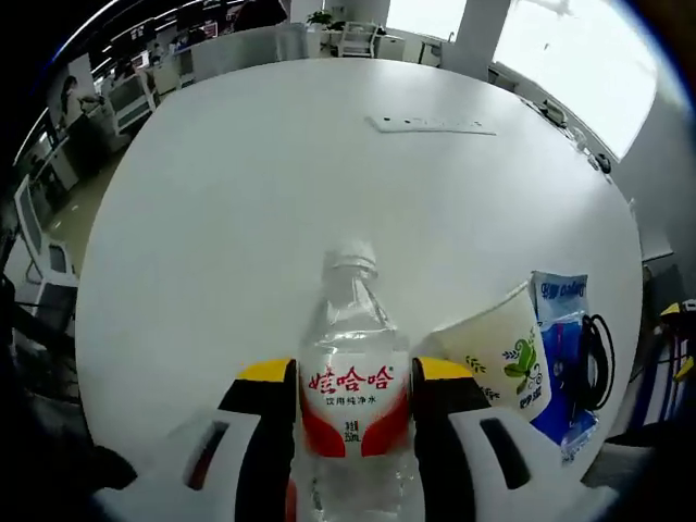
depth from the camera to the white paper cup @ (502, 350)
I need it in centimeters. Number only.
9.3
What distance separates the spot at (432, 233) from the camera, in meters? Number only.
0.196
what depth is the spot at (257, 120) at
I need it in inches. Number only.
10.9
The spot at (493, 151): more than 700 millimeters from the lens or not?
nope
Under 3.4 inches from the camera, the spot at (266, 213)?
nope
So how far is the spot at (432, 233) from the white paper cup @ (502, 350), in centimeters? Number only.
12.5
